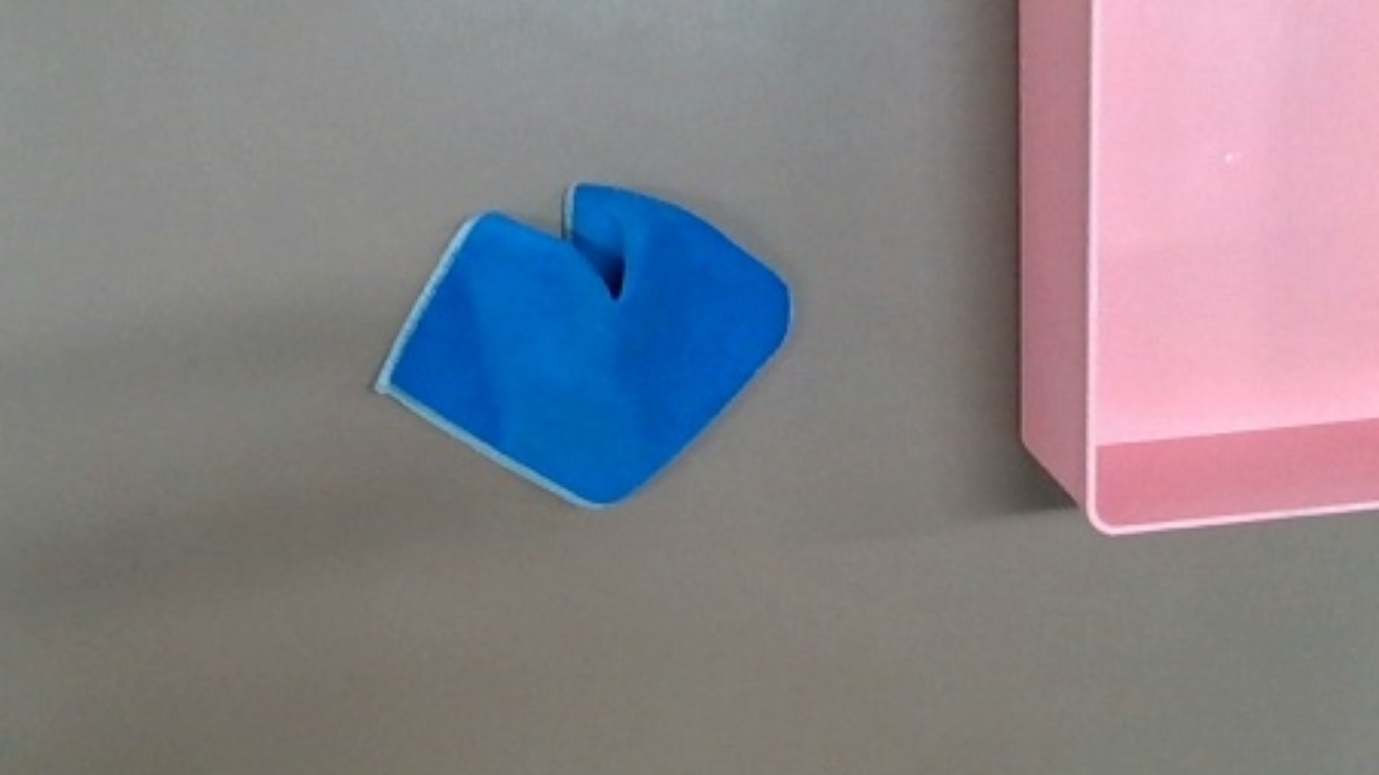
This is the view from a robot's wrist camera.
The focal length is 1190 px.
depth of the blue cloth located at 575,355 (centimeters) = 62.8
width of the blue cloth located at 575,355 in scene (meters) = 0.170
